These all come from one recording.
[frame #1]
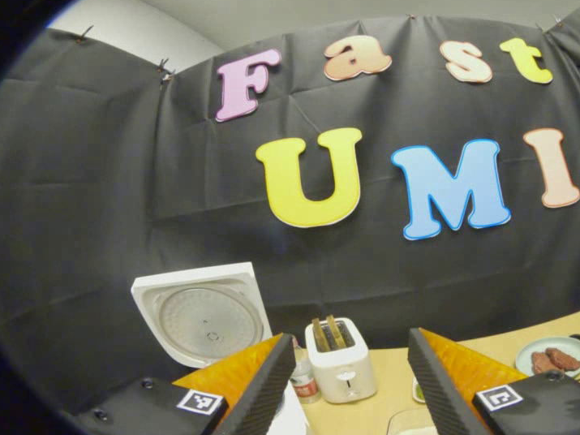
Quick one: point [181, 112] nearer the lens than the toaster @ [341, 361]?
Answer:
No
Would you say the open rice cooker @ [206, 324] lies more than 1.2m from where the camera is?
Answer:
No
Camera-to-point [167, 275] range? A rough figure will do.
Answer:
0.47m
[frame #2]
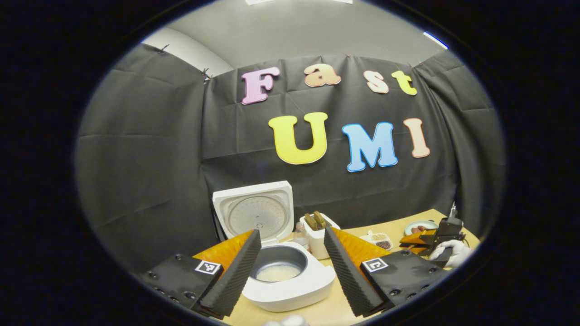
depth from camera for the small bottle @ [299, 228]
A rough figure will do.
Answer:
0.55m
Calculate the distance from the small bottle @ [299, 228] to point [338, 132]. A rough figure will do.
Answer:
0.66m
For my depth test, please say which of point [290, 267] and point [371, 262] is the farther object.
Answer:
Point [290, 267]
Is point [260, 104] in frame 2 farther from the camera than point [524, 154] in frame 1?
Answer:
Yes
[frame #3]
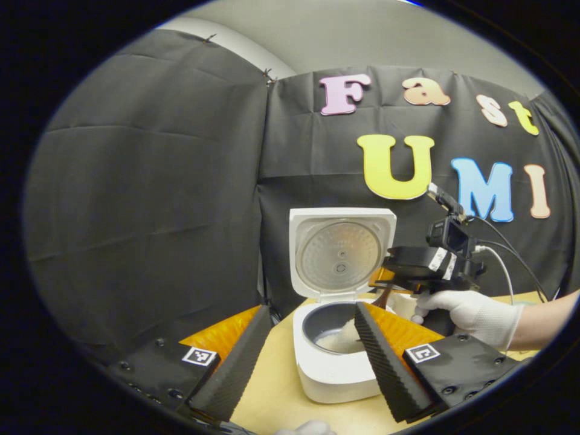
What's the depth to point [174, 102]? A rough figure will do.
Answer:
0.58m
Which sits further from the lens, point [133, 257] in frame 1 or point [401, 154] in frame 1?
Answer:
Point [133, 257] in frame 1
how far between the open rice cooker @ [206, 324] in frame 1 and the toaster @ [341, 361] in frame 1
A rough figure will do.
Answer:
0.30m
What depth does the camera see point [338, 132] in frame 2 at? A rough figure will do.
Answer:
0.85m
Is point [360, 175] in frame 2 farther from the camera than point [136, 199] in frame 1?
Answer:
No
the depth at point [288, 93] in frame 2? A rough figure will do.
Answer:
0.89m
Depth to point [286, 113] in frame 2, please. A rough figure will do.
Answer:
0.89m
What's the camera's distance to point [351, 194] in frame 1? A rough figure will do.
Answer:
0.80m
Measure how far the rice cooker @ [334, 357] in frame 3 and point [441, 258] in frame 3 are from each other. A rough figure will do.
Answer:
0.31m
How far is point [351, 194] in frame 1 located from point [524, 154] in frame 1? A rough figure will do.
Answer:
0.65m
